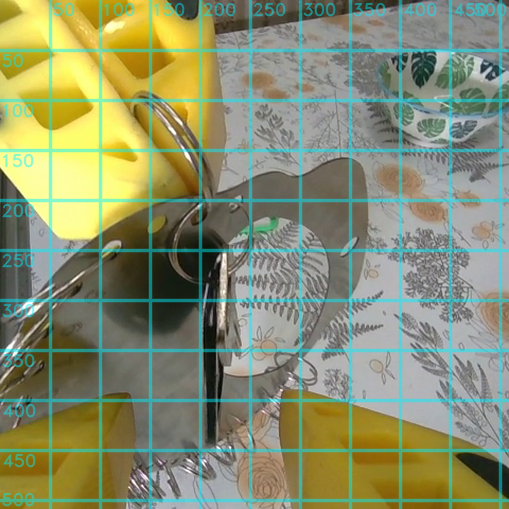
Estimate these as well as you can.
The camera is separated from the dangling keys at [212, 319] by 0.087 meters.
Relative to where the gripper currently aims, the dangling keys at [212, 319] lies 0.001 meters right and 0.023 meters up.
